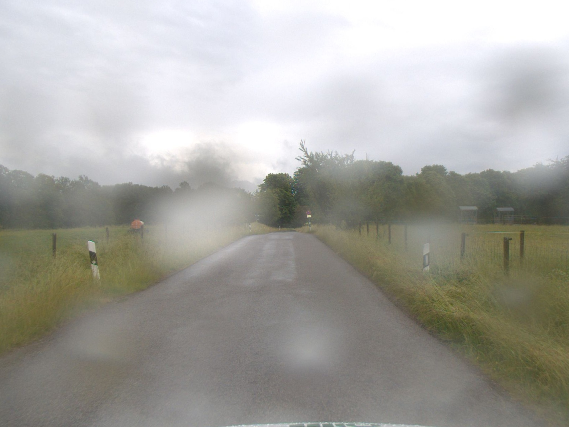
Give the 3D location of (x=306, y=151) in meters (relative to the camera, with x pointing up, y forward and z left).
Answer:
(5.73, 55.81, -2.11)

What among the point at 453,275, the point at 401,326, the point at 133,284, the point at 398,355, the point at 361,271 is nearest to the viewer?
the point at 398,355

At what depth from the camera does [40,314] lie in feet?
26.7

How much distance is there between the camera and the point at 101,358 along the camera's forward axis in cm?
644

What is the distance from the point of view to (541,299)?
764cm

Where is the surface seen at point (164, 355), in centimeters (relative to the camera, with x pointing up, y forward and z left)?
(-151, 647, 134)

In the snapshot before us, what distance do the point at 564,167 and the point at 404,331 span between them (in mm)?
71879

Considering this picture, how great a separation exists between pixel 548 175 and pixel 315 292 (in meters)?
66.0

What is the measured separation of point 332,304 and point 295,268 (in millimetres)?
6218

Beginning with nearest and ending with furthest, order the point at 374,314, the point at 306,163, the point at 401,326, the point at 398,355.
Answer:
the point at 398,355 < the point at 401,326 < the point at 374,314 < the point at 306,163

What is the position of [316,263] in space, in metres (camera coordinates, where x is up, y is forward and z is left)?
(-1.49, 17.72, -1.00)

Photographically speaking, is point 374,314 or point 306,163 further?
point 306,163

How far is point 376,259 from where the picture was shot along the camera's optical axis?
14795 millimetres

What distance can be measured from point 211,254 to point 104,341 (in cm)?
1592

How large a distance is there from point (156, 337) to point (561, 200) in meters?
68.8

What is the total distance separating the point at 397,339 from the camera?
7.30 meters

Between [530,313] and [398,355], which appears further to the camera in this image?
[530,313]

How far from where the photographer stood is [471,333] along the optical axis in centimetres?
707

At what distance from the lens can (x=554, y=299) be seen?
8287 millimetres

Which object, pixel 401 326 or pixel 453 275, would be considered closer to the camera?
pixel 401 326

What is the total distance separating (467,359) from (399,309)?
2906 millimetres

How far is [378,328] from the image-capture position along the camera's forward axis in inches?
310

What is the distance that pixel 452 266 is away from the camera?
10.9 meters
